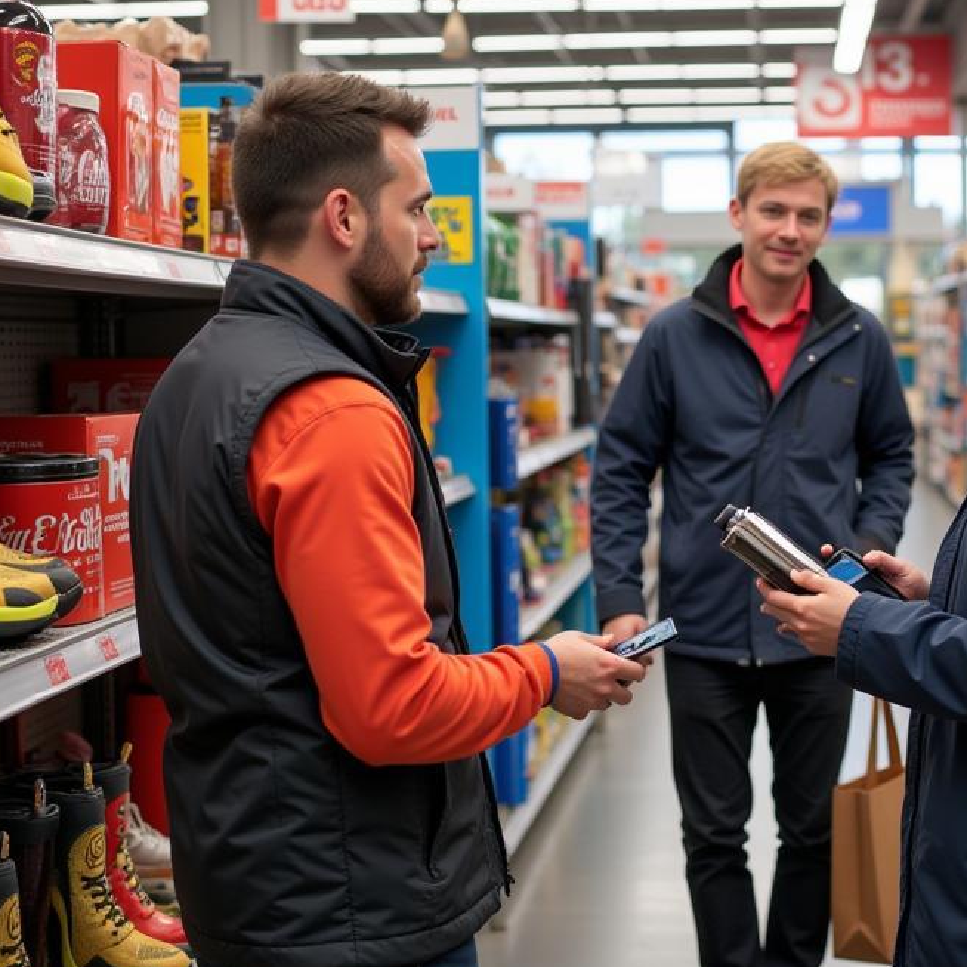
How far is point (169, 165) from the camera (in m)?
2.576
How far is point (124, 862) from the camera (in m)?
2.533
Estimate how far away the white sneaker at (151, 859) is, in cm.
273.2
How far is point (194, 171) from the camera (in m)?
2.740
